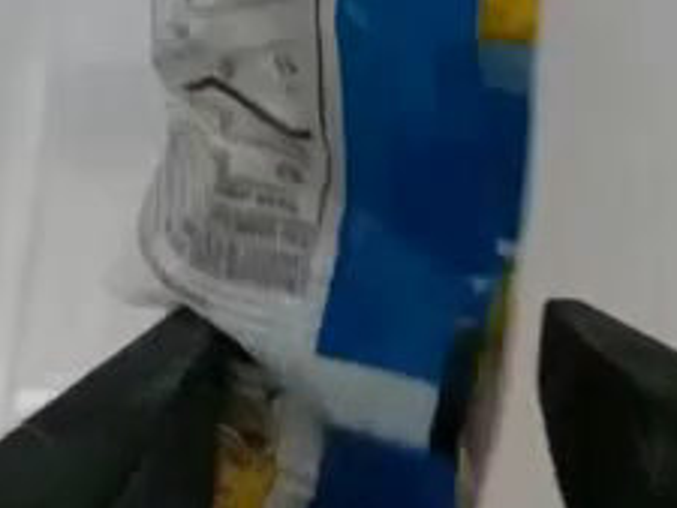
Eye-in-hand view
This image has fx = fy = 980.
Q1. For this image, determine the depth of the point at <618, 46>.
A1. 27.0cm

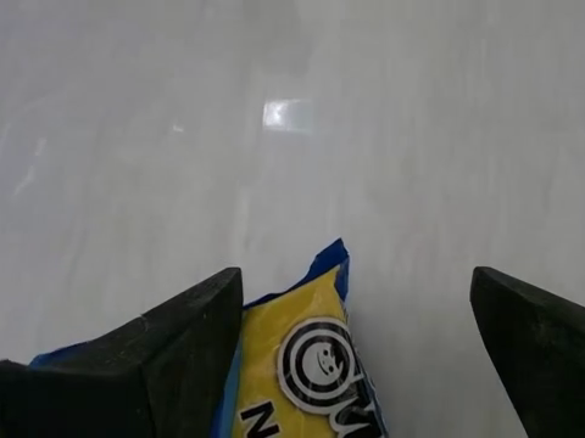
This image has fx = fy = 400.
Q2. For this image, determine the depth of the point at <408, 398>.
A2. 12.3cm

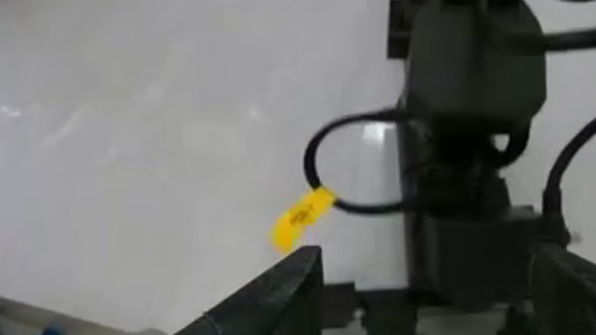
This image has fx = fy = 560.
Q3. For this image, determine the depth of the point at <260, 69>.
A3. 43.6cm

